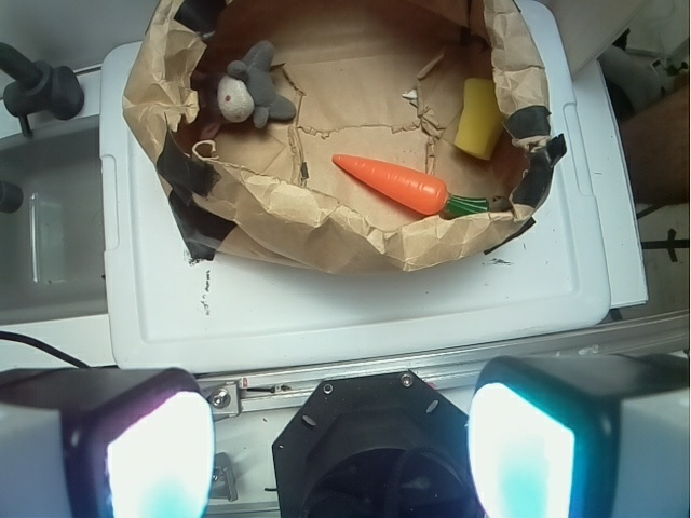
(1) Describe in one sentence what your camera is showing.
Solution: An open, crumpled brown paper bag patched with black tape sits on a white plastic surface next to a grey sink, with a grey plush toy, a toy carrot and a yellow object inside it.
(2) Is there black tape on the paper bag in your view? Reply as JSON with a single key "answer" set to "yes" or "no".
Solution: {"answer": "yes"}
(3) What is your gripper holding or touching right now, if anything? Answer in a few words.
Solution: Nothing that I can see.
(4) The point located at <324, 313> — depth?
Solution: 11.3 inches
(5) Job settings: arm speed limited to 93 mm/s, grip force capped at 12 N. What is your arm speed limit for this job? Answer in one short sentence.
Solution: My arm speed limit is 93 mm/s.
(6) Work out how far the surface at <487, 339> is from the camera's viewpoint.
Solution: 11.2 inches
